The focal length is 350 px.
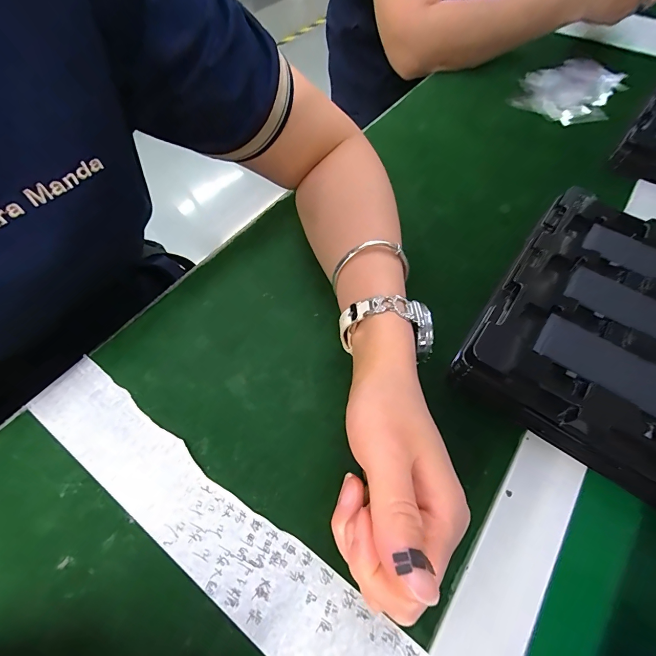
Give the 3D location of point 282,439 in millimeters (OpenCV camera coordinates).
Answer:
(-31, 76, 236)

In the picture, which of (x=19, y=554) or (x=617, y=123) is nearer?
(x=19, y=554)

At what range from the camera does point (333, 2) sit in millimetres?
646

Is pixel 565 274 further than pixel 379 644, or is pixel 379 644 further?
pixel 565 274

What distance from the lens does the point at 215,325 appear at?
28.5 cm

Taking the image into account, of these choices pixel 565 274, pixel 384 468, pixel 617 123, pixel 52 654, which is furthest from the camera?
pixel 617 123

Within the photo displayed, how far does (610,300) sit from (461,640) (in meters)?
0.237

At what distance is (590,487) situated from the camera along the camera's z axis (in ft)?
0.799

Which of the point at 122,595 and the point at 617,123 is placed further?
the point at 617,123

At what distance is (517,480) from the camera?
0.221 m

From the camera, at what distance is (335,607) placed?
0.625 feet

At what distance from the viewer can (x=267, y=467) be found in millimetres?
228

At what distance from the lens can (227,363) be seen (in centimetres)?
26.8

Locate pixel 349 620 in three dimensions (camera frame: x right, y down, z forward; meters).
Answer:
(0.012, 0.159, 0.188)

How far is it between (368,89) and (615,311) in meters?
0.656

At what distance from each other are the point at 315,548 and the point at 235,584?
0.049 m

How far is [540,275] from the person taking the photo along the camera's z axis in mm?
259

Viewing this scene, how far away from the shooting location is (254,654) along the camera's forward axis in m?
0.181

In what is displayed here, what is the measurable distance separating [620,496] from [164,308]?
36.3cm

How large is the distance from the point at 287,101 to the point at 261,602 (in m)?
0.319

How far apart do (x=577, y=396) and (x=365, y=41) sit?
70.4cm

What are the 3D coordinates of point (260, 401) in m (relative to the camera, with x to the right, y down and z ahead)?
(-0.049, 0.054, 0.252)

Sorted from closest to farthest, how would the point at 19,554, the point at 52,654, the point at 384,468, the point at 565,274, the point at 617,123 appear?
the point at 384,468 < the point at 52,654 < the point at 19,554 < the point at 565,274 < the point at 617,123
